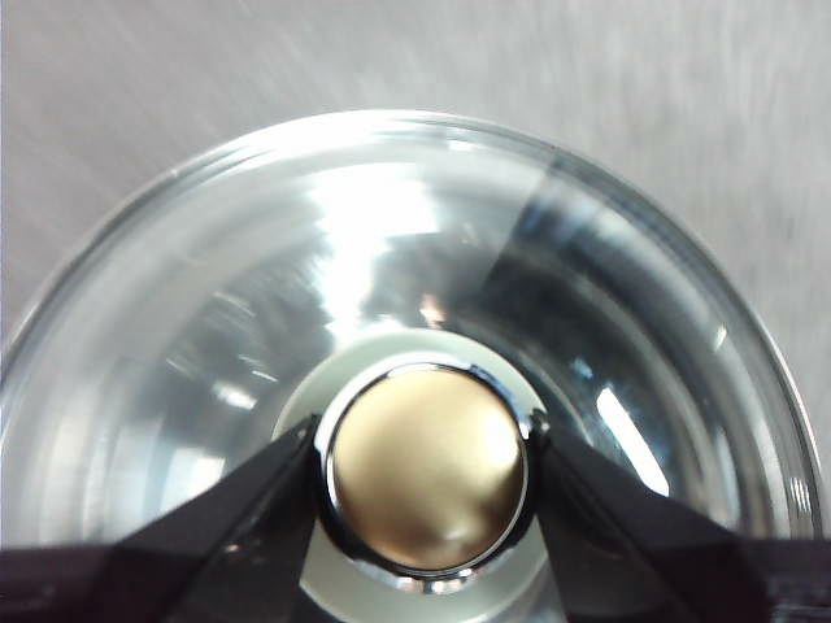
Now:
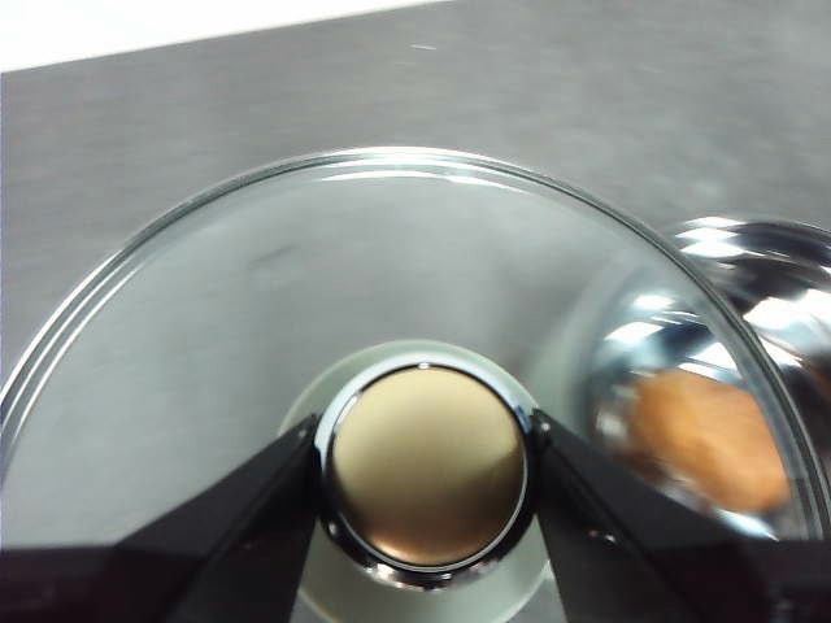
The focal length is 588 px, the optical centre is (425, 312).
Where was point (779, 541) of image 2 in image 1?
on the gripper
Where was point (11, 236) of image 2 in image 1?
out of view
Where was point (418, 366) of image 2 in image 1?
moved
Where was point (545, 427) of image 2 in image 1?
on the gripper
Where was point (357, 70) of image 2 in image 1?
out of view
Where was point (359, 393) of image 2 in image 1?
moved
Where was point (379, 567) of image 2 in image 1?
moved
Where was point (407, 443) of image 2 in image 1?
moved
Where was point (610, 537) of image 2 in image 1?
on the gripper
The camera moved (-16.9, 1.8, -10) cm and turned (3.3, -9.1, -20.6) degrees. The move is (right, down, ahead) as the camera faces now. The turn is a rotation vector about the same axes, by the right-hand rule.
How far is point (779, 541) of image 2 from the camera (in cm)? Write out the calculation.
In image 1: it moves with the camera, so can't triangulate
Depth ≈ 5.7 cm
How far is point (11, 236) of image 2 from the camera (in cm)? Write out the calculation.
In image 1: out of view, so can't triangulate
Depth ≈ 44.8 cm
